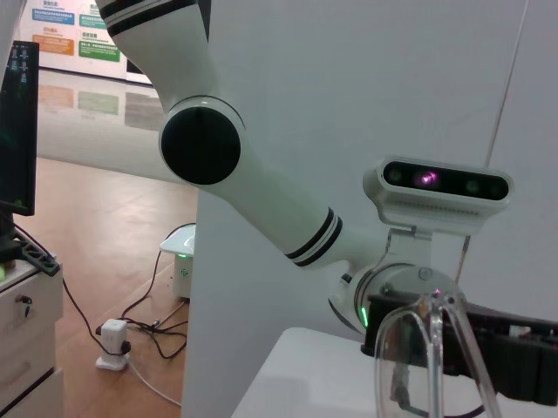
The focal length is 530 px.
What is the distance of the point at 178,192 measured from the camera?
3.214 metres

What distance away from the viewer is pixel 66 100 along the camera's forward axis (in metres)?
4.107

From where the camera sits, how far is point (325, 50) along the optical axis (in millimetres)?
669

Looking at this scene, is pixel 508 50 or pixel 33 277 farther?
pixel 33 277

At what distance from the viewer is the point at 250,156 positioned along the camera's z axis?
398mm

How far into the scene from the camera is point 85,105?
407.8 cm

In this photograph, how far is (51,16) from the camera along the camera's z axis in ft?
14.322

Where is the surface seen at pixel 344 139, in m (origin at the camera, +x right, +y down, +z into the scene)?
(0.078, -0.094, 0.691)

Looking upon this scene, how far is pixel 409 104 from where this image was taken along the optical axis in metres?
0.662

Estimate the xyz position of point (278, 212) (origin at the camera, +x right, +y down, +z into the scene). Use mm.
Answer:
(-5, 1, 422)

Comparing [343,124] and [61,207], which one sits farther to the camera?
[61,207]

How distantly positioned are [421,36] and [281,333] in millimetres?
452

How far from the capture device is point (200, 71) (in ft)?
1.287

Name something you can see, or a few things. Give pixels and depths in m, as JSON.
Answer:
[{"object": "wooden floor", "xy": [105, 226], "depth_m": 2.593}]

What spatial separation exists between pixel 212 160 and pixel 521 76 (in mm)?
429

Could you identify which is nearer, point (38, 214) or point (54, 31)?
point (38, 214)

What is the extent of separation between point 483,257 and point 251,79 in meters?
0.380

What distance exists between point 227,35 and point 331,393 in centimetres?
46.6
